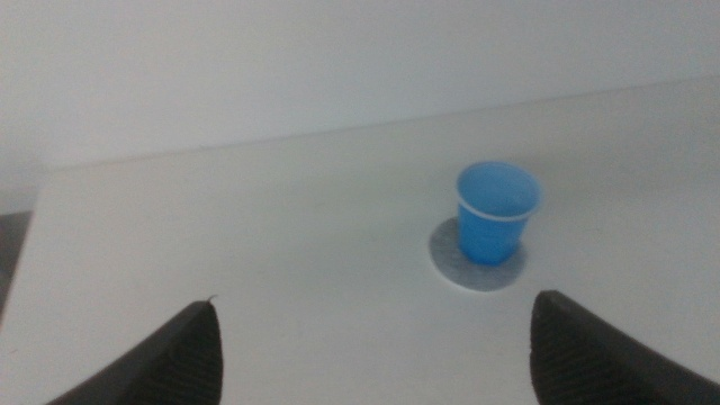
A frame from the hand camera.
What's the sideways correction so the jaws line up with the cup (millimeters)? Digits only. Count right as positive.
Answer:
+114
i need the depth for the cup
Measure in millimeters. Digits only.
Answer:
438
